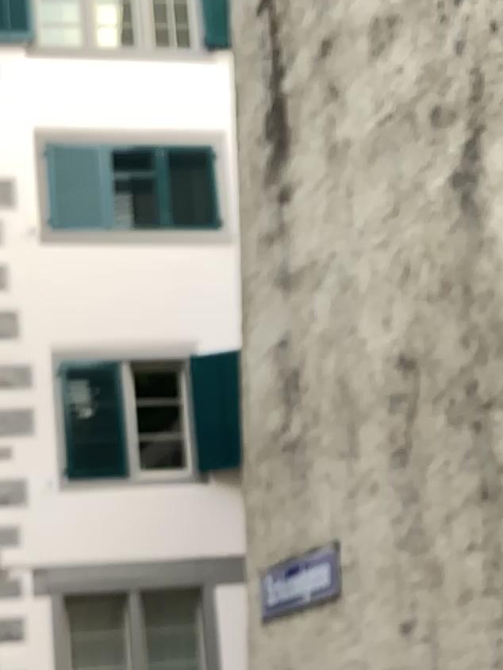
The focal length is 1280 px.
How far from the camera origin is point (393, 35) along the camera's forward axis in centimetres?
512

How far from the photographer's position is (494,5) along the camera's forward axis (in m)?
4.29

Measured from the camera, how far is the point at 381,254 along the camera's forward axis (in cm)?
501

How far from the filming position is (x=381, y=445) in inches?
191
